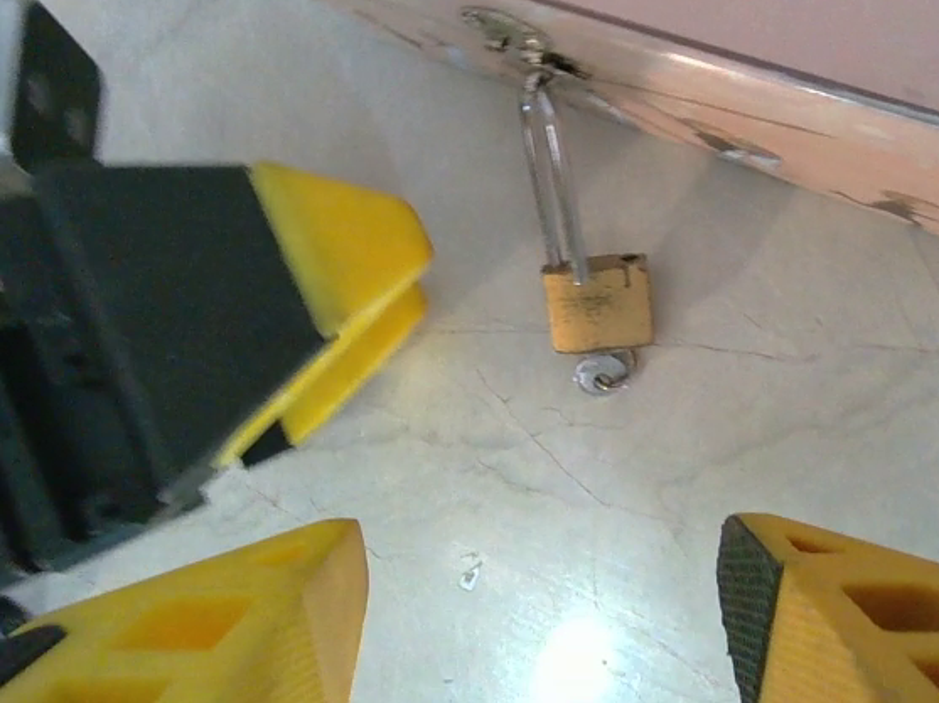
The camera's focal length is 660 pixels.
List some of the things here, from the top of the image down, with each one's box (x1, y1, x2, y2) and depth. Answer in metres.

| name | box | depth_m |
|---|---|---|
| brass padlock | [521, 72, 654, 354] | 0.187 |
| small silver key | [575, 351, 636, 396] | 0.204 |

